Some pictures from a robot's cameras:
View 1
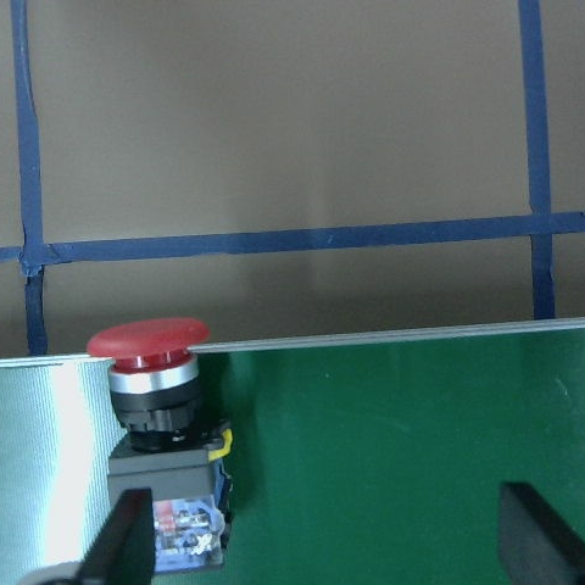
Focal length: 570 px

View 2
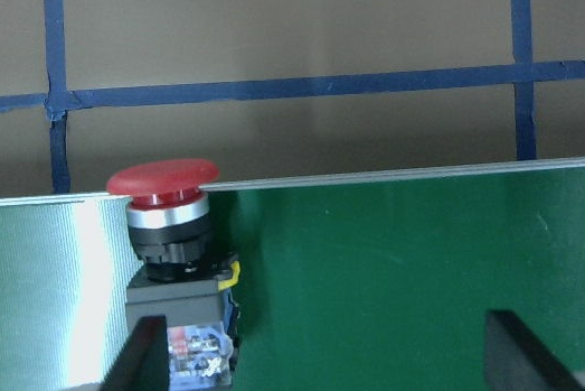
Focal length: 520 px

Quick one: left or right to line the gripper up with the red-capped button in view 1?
left
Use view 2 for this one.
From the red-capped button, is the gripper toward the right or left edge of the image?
right
